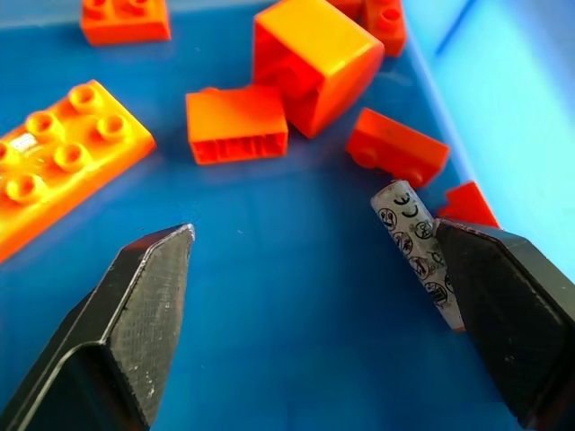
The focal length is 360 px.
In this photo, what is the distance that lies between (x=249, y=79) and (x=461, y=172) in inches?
3.15

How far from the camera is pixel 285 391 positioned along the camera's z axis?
93mm

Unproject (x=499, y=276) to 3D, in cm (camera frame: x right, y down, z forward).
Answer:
(4.3, 1.2, 7.1)

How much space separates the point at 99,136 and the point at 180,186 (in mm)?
28

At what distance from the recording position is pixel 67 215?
0.349 ft

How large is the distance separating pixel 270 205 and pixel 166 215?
3.2cm

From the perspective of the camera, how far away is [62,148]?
0.330ft

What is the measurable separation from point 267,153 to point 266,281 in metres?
0.041

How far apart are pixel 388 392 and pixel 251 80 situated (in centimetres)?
10.9

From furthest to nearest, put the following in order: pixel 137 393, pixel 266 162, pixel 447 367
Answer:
pixel 266 162, pixel 447 367, pixel 137 393

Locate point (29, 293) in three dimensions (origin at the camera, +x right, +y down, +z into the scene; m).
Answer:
(-0.071, 0.022, 0.098)

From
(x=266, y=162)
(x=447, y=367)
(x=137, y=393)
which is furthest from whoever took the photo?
(x=266, y=162)

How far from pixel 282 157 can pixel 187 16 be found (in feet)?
0.235

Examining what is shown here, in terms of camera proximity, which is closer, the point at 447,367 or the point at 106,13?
the point at 447,367

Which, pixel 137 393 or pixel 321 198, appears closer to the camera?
pixel 137 393

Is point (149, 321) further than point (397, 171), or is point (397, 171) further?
point (397, 171)

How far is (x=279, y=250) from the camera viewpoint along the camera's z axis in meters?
0.107

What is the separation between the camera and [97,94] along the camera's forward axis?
109 mm

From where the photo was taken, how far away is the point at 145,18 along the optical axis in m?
0.127

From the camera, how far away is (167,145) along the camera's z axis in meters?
0.117

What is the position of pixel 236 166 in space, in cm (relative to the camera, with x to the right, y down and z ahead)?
(-1.5, -1.6, 11.7)

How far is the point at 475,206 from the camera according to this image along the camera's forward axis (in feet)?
0.341

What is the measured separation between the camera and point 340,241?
4.31 inches
